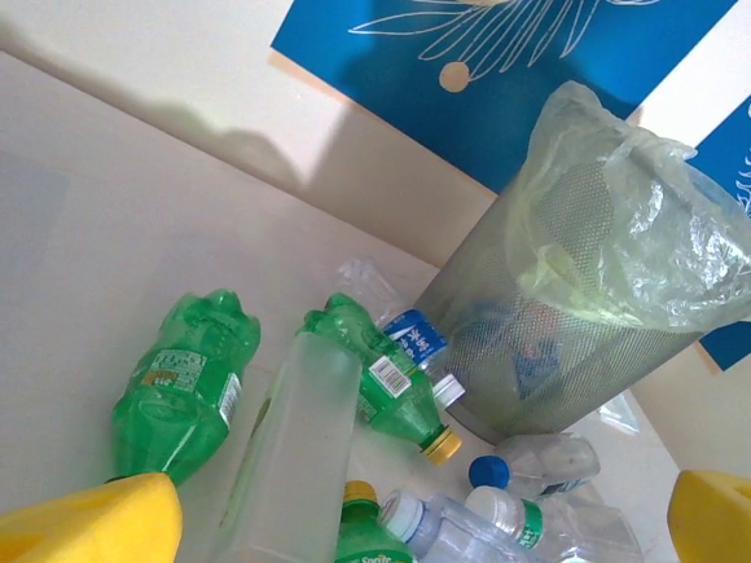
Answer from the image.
If someone said the green bottle near 174,410 is nearer the camera than the yellow cap near 444,447, would they be wrong or right?
A: wrong
B: right
B
Suppose you list the objects from nearest to farthest relative to the camera. Is the green bottle near 174,410 listed earlier than the yellow cap near 444,447?
A: yes
B: no
A
When swapping the green bottle near 174,410 and the blue cap near 487,471, which object travels toward the left of the frame: the blue cap near 487,471 or the green bottle near 174,410?
A: the blue cap
B: the green bottle
A
Splitting the image with a vertical line between the blue cap near 487,471 and the green bottle near 174,410, is the blue cap near 487,471 in the left or right part?
A: right
B: left
A
